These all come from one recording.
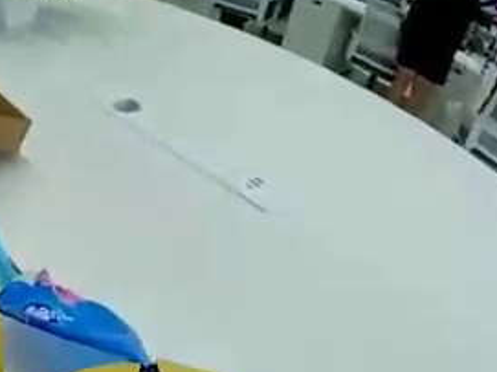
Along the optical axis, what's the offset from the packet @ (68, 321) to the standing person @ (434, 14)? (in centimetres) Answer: The gap is 202.4 centimeters.
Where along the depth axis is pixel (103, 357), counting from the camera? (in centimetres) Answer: Maybe 12.0 centimeters.
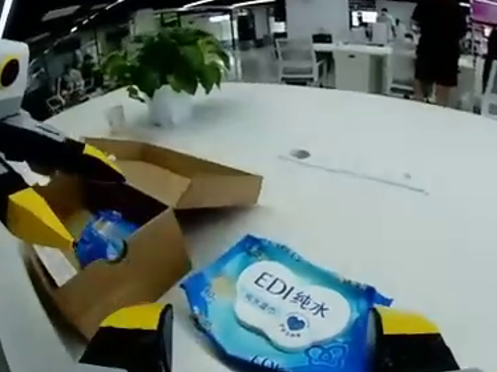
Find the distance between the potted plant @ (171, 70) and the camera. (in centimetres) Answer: 68.7 centimeters.
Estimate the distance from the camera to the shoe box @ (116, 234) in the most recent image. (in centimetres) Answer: Somewhere near 29.5 centimeters.
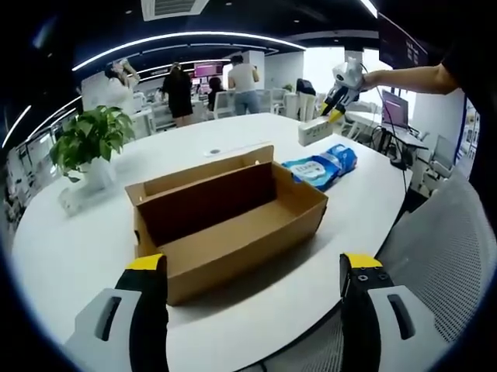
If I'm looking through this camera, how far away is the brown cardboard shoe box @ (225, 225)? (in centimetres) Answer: Estimated at 31.4 centimeters.
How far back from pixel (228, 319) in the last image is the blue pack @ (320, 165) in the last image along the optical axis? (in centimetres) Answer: Around 28.4 centimeters, I think.
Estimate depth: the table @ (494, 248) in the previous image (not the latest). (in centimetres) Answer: Its depth is about 26.3 centimeters.
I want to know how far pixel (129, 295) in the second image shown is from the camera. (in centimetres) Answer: Its depth is about 25.1 centimeters.
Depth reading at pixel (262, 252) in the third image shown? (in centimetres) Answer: That's 20.8 centimeters.
